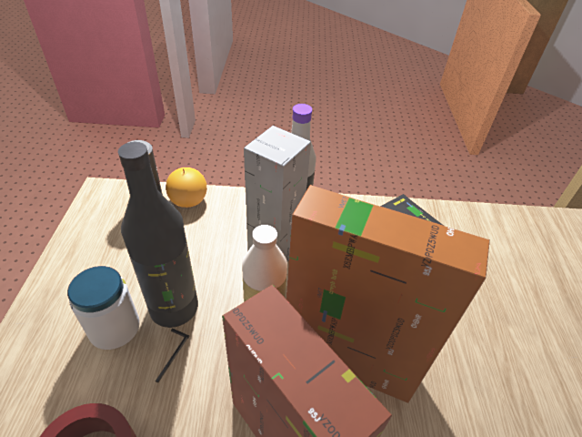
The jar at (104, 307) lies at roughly 54.4 cm from the camera.
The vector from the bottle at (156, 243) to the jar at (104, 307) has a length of 11.9 cm.
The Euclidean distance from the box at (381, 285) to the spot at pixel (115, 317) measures 35.7 cm.
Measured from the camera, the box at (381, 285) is 43.9 cm away.
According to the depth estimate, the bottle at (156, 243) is 51.1 cm from the camera.
